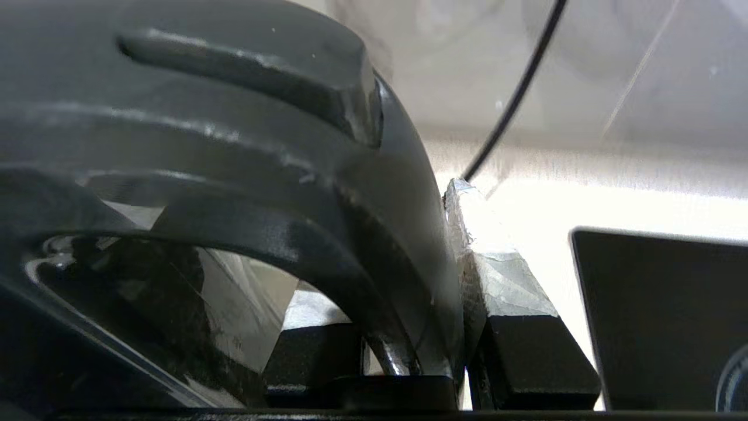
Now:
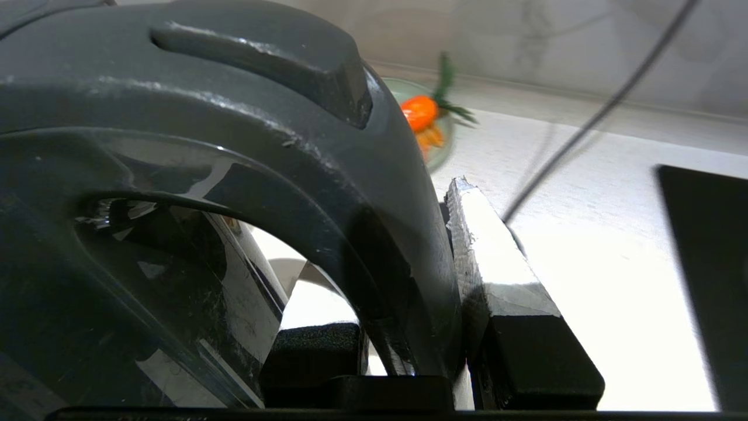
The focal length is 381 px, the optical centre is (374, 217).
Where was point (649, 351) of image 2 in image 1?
out of view
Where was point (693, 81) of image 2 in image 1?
[604, 109]
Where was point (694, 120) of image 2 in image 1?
[617, 159]
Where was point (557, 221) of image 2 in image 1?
hidden
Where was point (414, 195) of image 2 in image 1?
moved
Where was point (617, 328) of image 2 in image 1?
out of view
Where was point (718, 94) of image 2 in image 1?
[641, 123]
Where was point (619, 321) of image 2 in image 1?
out of view
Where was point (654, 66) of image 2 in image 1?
[546, 93]
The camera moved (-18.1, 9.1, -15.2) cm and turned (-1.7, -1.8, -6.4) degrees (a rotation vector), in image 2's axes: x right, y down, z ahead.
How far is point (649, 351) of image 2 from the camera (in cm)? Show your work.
Same point in image 1: out of view, so can't triangulate
Depth ~ 35.3 cm
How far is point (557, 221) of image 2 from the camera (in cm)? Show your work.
Same point in image 1: hidden, so can't triangulate
Depth ~ 44.2 cm
